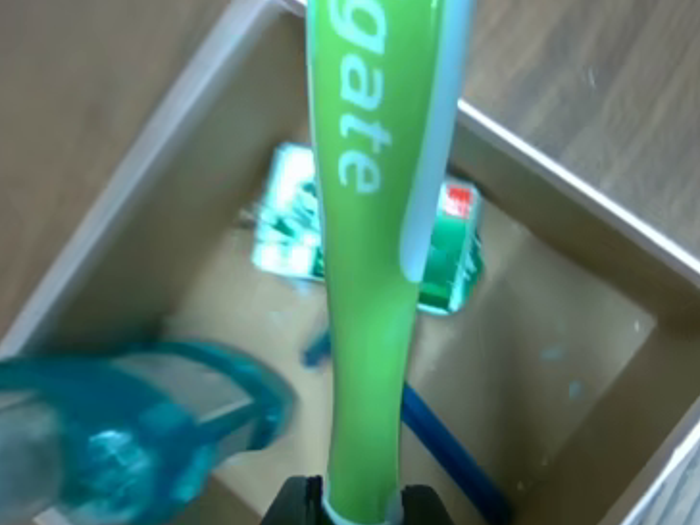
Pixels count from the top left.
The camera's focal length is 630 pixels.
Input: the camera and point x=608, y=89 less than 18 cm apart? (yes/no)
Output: no
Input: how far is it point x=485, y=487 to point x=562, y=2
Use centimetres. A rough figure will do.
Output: About 22 cm, straight-line.
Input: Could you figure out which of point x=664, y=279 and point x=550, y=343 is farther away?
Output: Point x=550, y=343 sits farther back.
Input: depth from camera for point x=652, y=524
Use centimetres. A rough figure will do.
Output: Maybe 26 cm.
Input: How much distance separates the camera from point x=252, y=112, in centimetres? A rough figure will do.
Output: About 25 cm.
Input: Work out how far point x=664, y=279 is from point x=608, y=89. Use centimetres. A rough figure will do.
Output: Approximately 12 cm.
